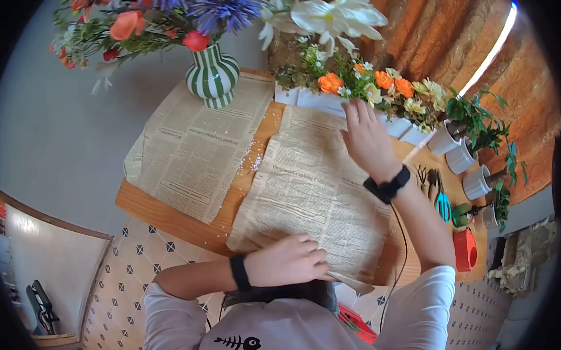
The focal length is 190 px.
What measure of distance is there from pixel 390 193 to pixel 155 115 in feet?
2.22

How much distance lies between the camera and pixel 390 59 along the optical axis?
81.0cm

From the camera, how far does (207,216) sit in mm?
400

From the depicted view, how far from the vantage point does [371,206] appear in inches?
16.94

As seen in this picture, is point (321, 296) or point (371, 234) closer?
point (371, 234)

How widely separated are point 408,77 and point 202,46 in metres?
1.05

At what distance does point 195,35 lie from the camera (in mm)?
166

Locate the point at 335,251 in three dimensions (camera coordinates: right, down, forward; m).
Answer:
(0.122, 0.171, 0.389)

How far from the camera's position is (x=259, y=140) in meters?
0.49

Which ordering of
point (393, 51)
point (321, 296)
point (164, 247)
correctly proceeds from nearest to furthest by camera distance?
point (321, 296) < point (393, 51) < point (164, 247)

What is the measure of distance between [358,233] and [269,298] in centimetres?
31.8

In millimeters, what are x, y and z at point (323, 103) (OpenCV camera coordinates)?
(120, -200, 496)

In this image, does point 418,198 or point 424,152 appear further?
point 424,152

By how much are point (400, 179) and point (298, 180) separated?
0.23 m

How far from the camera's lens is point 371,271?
14.56 inches

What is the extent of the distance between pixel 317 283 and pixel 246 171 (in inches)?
15.09

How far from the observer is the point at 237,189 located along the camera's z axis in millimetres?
436

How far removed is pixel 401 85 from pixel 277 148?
37.7cm

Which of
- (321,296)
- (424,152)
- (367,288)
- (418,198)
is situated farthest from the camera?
(424,152)

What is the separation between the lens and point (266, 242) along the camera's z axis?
0.40 metres

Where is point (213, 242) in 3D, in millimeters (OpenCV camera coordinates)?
(-147, 150, 385)

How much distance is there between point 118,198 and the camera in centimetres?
41.1

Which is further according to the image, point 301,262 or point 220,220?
point 220,220
